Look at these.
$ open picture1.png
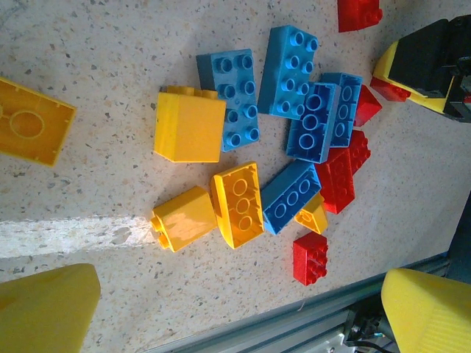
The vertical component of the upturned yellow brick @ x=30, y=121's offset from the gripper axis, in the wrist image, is 3.6 centimetres up.
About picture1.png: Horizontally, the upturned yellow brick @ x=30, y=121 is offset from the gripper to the left.
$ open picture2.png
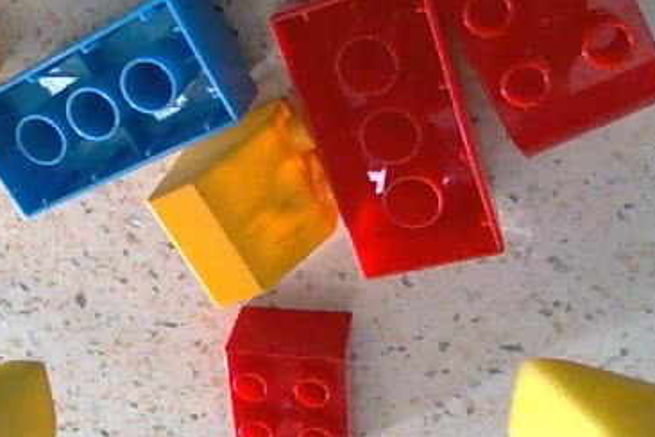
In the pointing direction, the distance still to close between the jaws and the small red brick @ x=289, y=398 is 6.6 centimetres.
